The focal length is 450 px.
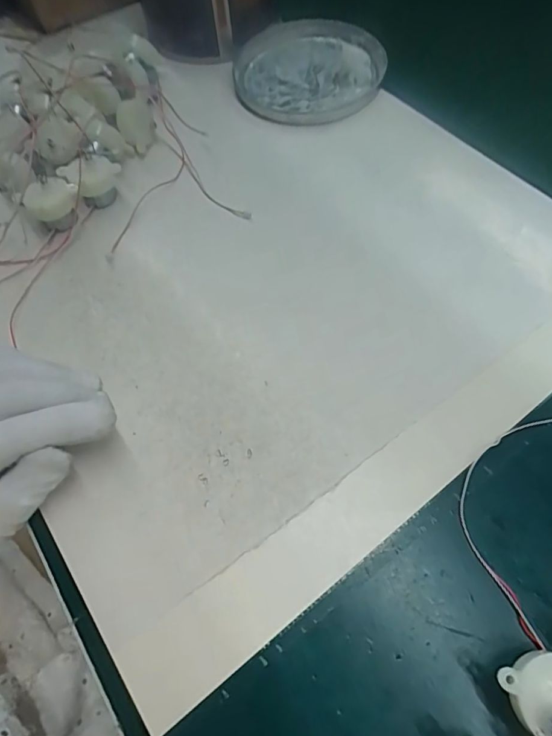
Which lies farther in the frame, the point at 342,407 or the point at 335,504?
the point at 342,407

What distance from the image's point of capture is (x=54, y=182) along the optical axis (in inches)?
12.57

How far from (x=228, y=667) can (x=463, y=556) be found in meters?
0.12

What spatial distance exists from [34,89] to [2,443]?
0.29 m

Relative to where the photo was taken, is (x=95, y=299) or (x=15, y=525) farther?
(x=95, y=299)

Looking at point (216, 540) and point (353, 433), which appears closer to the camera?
point (216, 540)

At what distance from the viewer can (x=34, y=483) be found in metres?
0.23

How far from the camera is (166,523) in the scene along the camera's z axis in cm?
23.4

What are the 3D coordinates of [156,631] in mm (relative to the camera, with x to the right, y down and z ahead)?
(-56, 124, 214)

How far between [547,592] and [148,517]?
19.6 cm

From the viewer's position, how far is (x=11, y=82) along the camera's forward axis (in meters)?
0.36

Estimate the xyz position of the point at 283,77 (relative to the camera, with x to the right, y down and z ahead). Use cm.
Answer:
(0.7, -26.0, 40.7)

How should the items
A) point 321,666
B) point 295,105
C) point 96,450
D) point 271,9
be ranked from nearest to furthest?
point 321,666 → point 96,450 → point 295,105 → point 271,9

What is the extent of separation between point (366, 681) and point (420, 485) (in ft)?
0.30

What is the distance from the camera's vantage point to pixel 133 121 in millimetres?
360

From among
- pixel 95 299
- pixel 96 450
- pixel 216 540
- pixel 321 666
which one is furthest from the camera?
pixel 95 299

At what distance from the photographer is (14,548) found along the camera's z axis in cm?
36.9

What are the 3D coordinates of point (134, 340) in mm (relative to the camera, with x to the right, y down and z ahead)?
(-89, -17, 285)

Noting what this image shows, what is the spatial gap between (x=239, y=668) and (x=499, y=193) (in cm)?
32.8

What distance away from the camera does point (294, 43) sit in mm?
425

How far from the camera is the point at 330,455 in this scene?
24.6 cm

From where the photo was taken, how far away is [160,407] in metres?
0.26

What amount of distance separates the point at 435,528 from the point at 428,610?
0.123 ft
